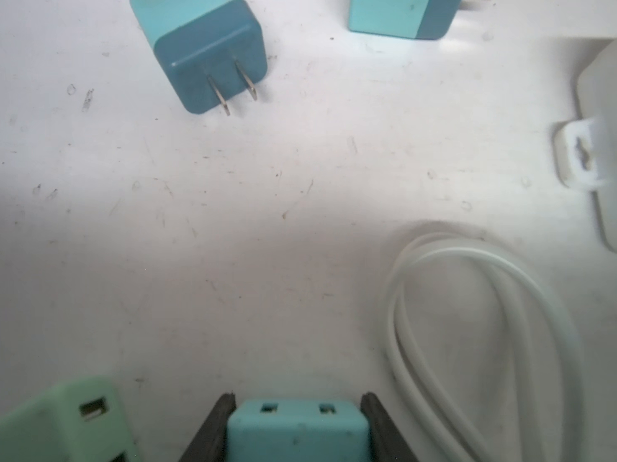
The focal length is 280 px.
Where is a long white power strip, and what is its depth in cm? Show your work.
Position in the image: (456, 436)
Opposite edges: (396, 377), (581, 360)
Span in the image = sqrt((581 - 396)^2 + (377 - 360)^2) = 186 px
Real span: about 6.7 cm
Depth = focal length * real span / span in the image = 280 * 6.7 / 186 = 10.1 cm
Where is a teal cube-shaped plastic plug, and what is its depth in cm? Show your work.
Position in the image: (205, 35)
Opposite edges: (155, 57), (266, 57)
Span in the image = 266 - 155 = 111 px
Real span: about 4.3 cm
Depth = focal length * real span / span in the image = 280 * 4.3 / 111 = 10.8 cm
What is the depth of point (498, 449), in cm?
9.5
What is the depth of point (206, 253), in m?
0.114
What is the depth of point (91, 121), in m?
0.130
